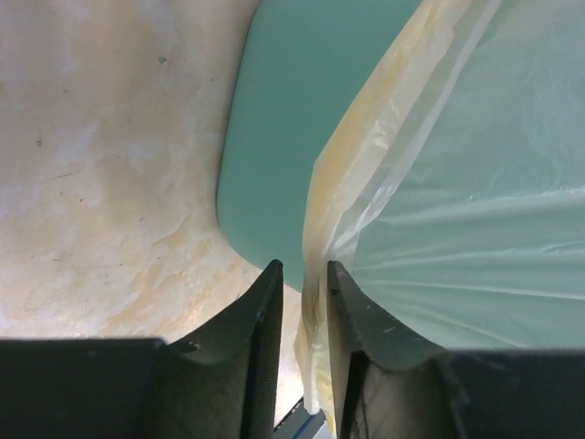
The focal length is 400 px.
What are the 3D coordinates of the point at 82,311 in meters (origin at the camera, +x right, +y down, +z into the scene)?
(-0.100, 0.044, 0.194)

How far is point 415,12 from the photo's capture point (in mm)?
169

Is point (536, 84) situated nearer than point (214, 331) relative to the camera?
No

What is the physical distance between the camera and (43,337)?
0.611ft

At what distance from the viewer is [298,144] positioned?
0.204m

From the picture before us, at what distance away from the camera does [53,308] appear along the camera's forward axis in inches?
7.13

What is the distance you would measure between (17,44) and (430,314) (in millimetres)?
222

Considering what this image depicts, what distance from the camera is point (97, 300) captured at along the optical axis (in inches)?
7.84

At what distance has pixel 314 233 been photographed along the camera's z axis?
154 mm

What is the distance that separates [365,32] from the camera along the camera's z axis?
0.603ft

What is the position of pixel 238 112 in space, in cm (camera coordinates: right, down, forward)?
(-2.9, -5.9, 22.2)

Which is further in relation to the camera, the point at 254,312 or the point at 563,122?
the point at 563,122

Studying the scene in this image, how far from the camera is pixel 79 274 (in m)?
0.186

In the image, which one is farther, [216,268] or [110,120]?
[216,268]

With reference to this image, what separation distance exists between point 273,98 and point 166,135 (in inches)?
2.25

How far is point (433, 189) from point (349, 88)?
0.240 feet

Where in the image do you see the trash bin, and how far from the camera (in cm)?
[295,125], 20.4 cm
